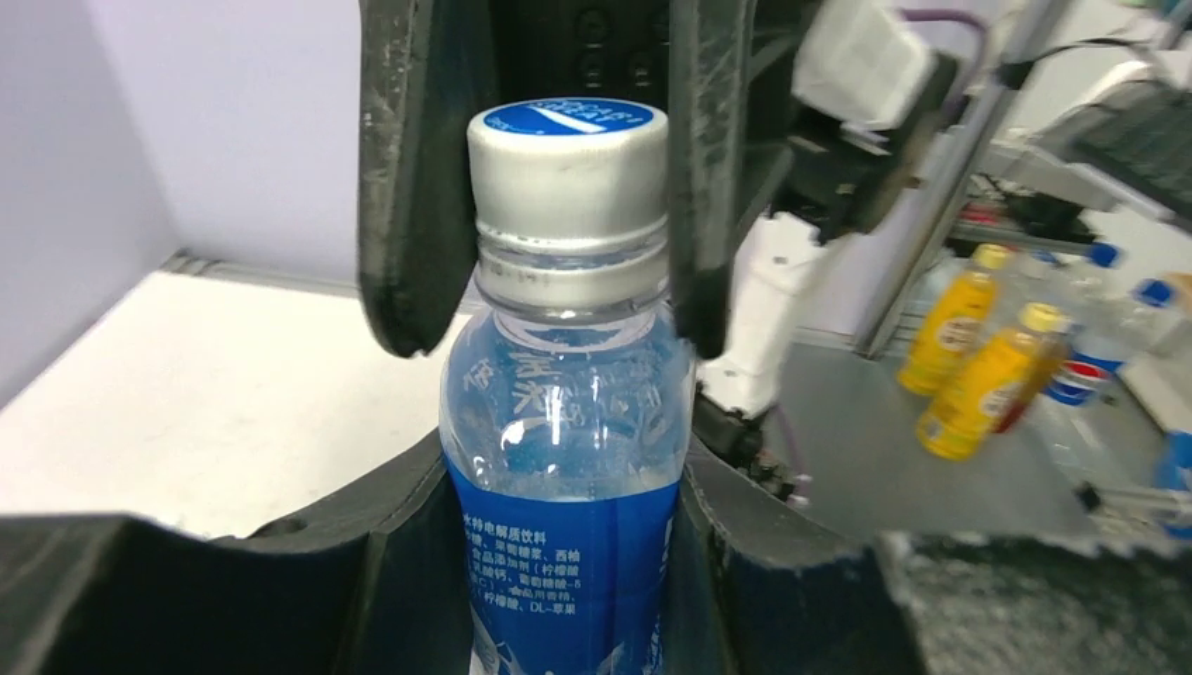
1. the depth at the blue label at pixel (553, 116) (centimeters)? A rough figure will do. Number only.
8
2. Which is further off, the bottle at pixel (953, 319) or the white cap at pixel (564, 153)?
bottle
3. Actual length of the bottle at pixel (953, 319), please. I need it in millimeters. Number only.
217
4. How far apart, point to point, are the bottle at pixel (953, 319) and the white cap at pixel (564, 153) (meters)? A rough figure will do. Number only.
0.81
